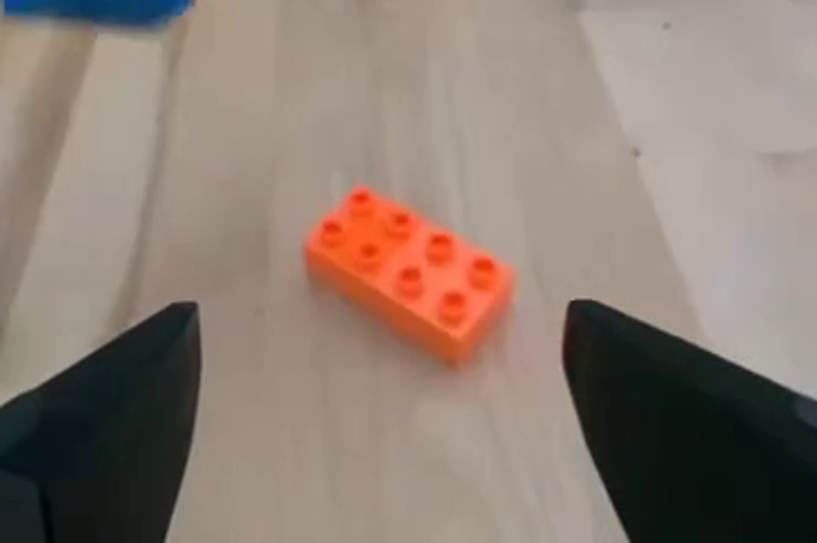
Q: What's the minimum gripper opening that fits around the small orange block?
A: The breadth of the small orange block is about 0.033 metres.
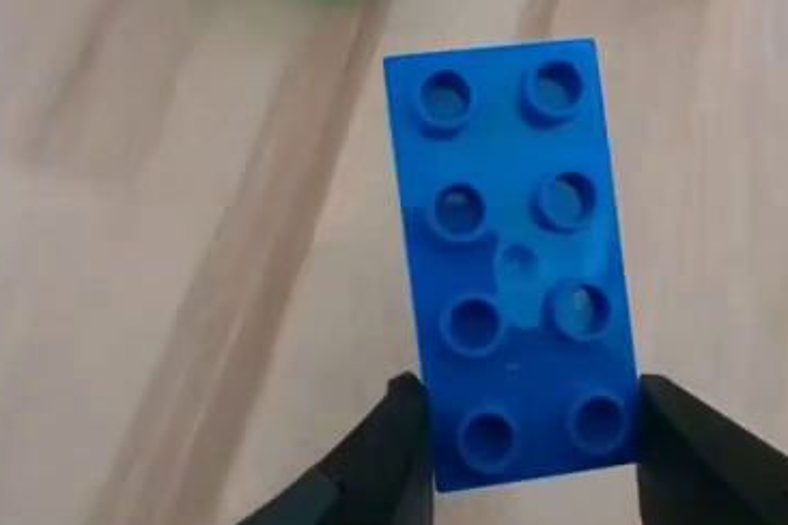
Q: What's the minimum gripper opening that fits around the blue block?
A: The breadth of the blue block is about 0.030 metres.
